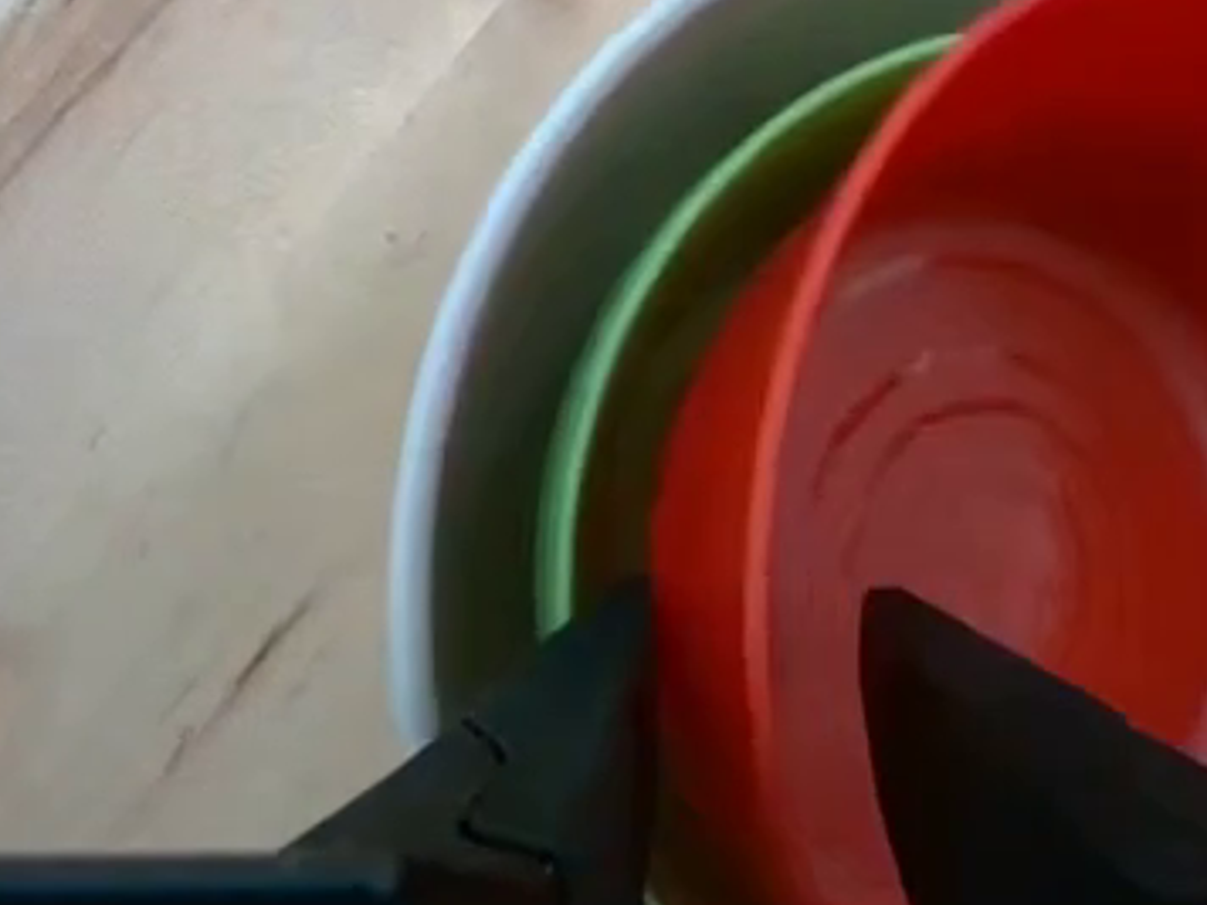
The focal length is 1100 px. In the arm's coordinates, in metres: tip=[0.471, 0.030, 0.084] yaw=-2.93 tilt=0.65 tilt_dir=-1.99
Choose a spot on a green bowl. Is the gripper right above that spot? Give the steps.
Green bowl: at (598, 411)
Spot straight below the gripper: (553, 629)
Offset right in the image ≈ -0.013 m (as if seen from straight overhead; perspective puts the point's pixel right of the landing spot)
Offset up in the image ≈ 0.023 m
Image right, in the arm's axes = (cos(yaw), sin(yaw)) = (cos(-2.93), sin(-2.93)) = (-0.978, -0.210)
Image up, in the arm's axes = (-sin(yaw), cos(yaw)) = (0.210, -0.978)
Move = offset right · image right + offset up · image up = -0.013 · (-0.978, -0.210) + 0.023 · (0.210, -0.978) = (0.018, -0.020) m
Goal = tip + move = (0.471, 0.030) + (0.018, -0.020) = (0.489, 0.010) m
Distance to move = √(0.018² + (-0.020)²) = 0.027 m
Lined up (within 0.02 m)? 0.027 ≥ 0.02, so no
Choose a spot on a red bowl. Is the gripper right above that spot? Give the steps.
Red bowl: at (1161, 428)
Spot straight below the gripper: (553, 629)
Offset right in the image ≈ 0.071 m
Offset up in the image ≈ 0.028 m
Image right, in the arm's axes = (cos(yaw), sin(yaw)) = (cos(-2.93), sin(-2.93)) = (-0.978, -0.210)
Image up, in the arm's axes = (-sin(yaw), cos(yaw)) = (0.210, -0.978)
Move = offset right · image right + offset up · image up = 0.071 · (-0.978, -0.210) + 0.028 · (0.210, -0.978) = (-0.064, -0.042) m
Goal = tip + move = (0.471, 0.030) + (-0.064, -0.042) = (0.407, -0.012) m
Distance to move = √((-0.064)² + (-0.042)²) = 0.077 m
Lined up (within 0.02 m)? 0.077 ≥ 0.02, so no
